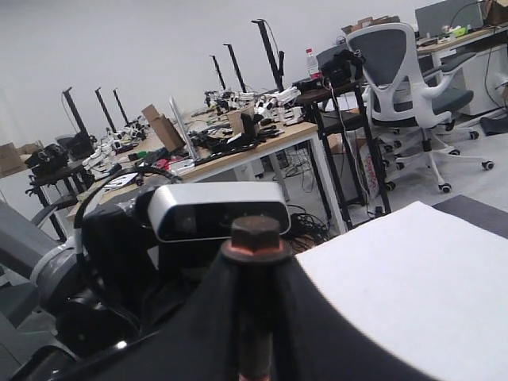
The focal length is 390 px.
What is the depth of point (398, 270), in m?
0.628
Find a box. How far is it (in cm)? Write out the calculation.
Location: (161, 125)
Opposite edges: (148, 105), (177, 148)
Apparent size = √((177 - 148)² + (148 - 105)²) = 52 px
Physical size ≈ 29.2 cm
Distance = focal length · physical size / apparent size = 390 · 29.2 / 52 = 219.0 cm
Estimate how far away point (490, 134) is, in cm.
294.2
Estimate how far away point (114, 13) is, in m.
4.205
